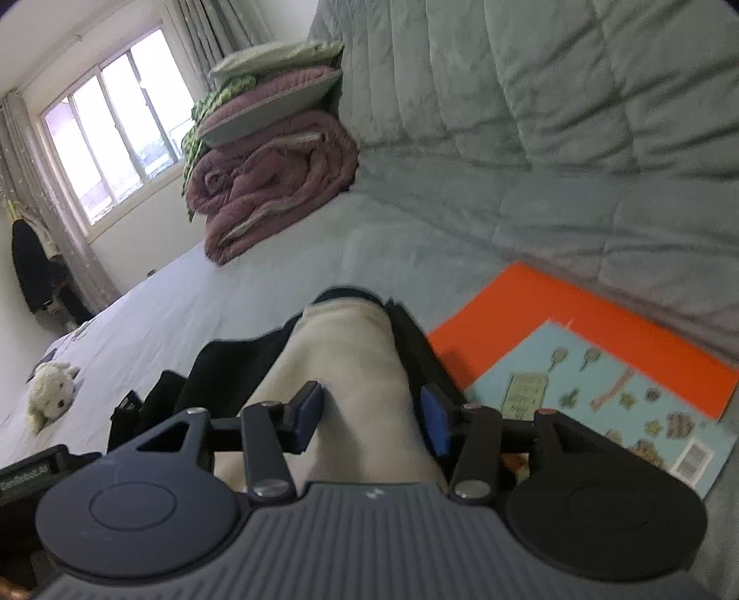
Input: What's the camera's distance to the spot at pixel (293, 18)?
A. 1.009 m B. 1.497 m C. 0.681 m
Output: B
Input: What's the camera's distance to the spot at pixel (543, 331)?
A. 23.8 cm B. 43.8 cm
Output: A
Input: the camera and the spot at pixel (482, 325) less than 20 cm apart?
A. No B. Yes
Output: A
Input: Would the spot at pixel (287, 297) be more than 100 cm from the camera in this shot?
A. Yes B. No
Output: B
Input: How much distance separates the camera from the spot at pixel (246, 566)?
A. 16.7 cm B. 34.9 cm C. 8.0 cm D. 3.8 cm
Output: D
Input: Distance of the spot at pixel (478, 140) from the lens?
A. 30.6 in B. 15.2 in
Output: B
